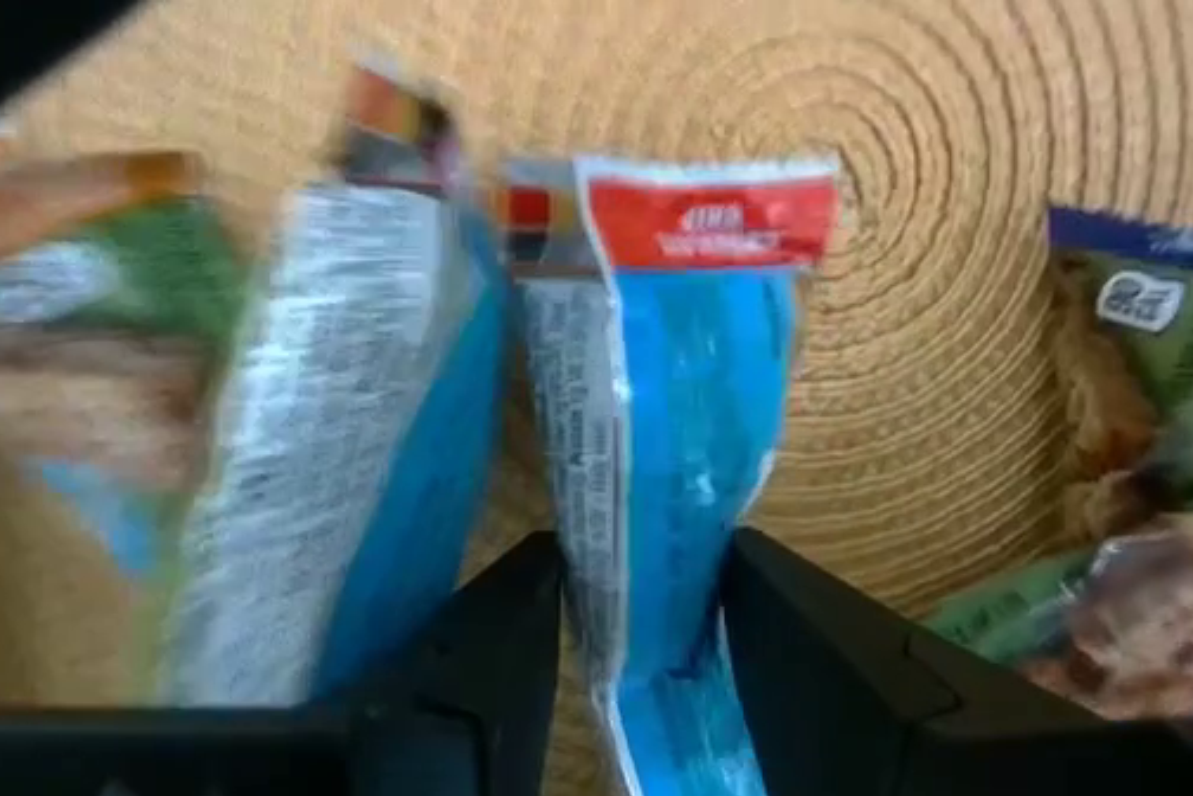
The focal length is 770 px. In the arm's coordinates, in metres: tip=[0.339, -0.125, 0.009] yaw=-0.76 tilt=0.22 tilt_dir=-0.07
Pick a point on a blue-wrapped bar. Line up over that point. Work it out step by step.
Blue-wrapped bar: at (659, 451)
Going straight down, the gripper lands at: (649, 567)
Gap right in the image ≈ -0.002 m
Gap up in the image ≈ 0.020 m
Image right, in the arm's axes = (cos(yaw), sin(yaw)) = (cos(-0.76), sin(-0.76)) = (0.725, -0.689)
Image up, in the arm's axes = (-sin(yaw), cos(yaw)) = (0.689, 0.725)
Move = gap right × image right + gap up × image up = -0.002 × (0.725, -0.689) + 0.020 × (0.689, 0.725) = (0.012, 0.016) m
New position = tip + move = (0.339, -0.125) + (0.012, 0.016) = (0.351, -0.109) m
Distance to move = √(0.012² + 0.016²) = 0.02000 m
Lined up before the move (within 0.02 m)? 0.02000 ≥ 0.02, so no
